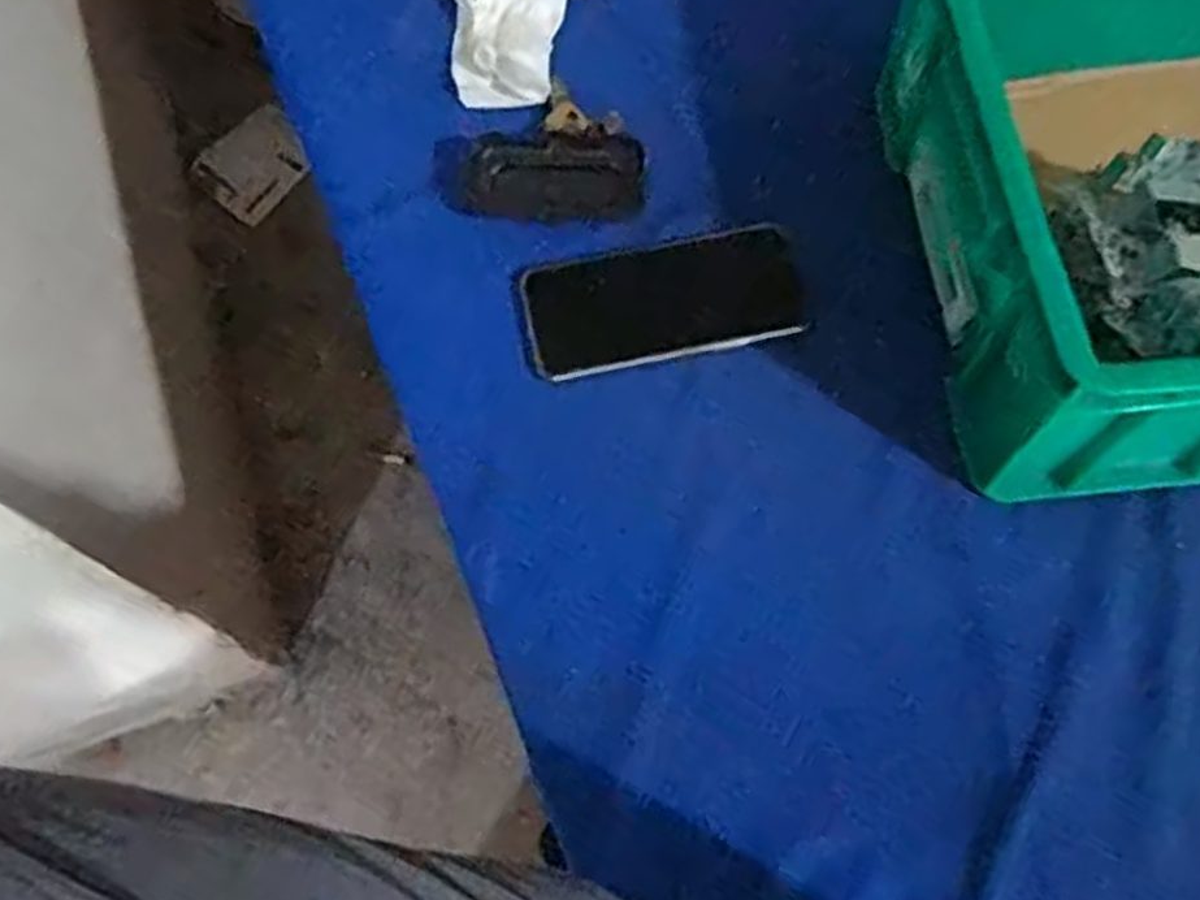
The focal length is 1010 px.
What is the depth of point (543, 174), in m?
0.618
